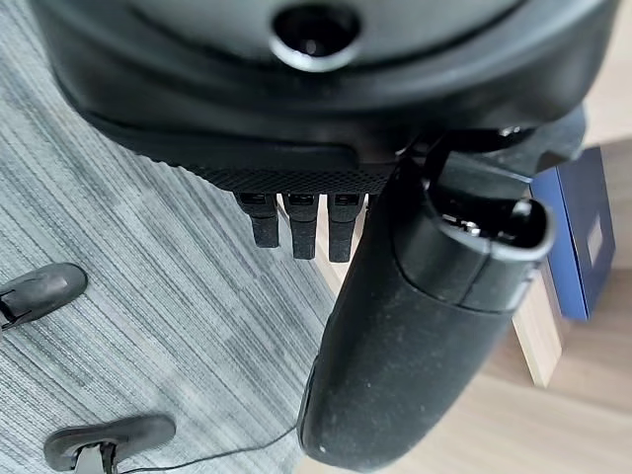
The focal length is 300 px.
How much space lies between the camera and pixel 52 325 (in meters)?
0.48

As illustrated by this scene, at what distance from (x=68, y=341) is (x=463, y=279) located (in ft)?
2.12

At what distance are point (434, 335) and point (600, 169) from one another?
67.1 cm

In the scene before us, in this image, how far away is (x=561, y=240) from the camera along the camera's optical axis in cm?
45.6

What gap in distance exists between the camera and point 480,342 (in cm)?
6.8

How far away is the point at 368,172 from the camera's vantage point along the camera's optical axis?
0.07 m

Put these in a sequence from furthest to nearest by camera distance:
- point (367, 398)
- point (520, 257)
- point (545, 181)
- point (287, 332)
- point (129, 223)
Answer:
point (287, 332), point (129, 223), point (545, 181), point (367, 398), point (520, 257)

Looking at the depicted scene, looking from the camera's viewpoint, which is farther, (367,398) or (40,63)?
(40,63)

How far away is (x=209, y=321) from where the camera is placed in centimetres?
62.5

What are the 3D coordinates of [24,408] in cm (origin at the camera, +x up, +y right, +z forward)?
(-24.7, -47.4, 46.0)

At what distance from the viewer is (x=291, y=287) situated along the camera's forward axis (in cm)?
73.6

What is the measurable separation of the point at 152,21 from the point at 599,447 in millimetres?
616

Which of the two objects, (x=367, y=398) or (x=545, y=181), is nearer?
(x=367, y=398)

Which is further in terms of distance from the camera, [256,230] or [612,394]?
[612,394]

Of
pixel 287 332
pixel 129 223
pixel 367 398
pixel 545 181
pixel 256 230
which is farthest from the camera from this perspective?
pixel 287 332

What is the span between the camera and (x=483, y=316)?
2.53 inches

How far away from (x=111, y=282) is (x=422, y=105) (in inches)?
24.78

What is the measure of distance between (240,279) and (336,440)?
60.4 cm

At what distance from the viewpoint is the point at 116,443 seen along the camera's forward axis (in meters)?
0.52

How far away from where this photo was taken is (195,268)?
608 mm

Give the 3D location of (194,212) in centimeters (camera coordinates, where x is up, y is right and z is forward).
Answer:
(7.2, -27.3, 60.6)

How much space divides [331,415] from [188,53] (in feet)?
0.30

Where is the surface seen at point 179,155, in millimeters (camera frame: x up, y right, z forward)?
(19, -31, 61)
